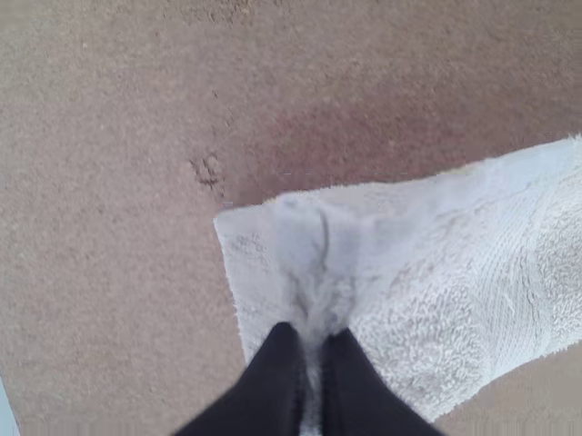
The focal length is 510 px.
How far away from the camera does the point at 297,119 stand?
19.7 cm

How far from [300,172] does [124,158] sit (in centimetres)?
7.2

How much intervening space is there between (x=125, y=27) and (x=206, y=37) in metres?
0.04

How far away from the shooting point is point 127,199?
0.626 ft

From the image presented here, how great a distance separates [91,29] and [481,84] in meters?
0.17

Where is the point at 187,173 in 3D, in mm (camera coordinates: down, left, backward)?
(-21, 50, -193)

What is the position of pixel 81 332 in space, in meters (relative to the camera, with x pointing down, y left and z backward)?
(0.047, 0.103, -0.196)

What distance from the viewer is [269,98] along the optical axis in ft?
0.64

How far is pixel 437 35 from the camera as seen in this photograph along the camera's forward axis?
0.20 meters

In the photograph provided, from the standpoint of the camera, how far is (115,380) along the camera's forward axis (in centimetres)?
20.2

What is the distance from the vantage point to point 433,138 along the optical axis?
207 mm

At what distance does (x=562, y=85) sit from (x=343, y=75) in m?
0.11

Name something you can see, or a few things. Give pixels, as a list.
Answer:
- towel (436,290)

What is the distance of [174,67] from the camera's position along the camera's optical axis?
0.608ft

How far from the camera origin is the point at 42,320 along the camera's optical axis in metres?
0.19
